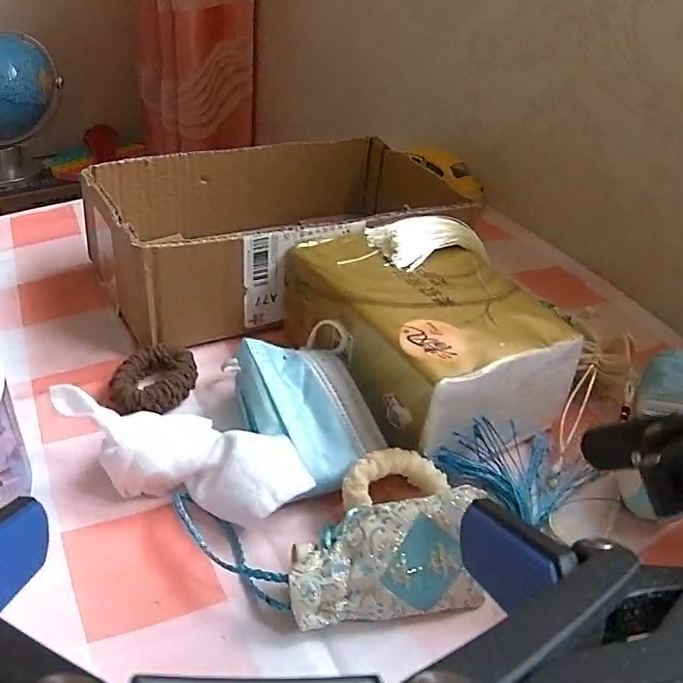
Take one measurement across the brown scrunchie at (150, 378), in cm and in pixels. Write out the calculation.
Physical size ≈ 4.4 cm
Opposite edges: (109, 380), (196, 380)
Apparent size = 196 − 109 = 87 px
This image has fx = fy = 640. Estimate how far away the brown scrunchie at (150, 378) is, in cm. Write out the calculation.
Depth = focal length × physical size / apparent size = 640 × 4.4 / 87 = 32.4 cm
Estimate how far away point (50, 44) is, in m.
1.125
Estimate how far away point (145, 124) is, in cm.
106.2
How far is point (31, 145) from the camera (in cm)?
121.0
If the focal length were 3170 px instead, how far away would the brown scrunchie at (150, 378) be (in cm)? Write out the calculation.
Depth = focal length × physical size / apparent size = 3170 × 4.4 / 87 = 160.3 cm
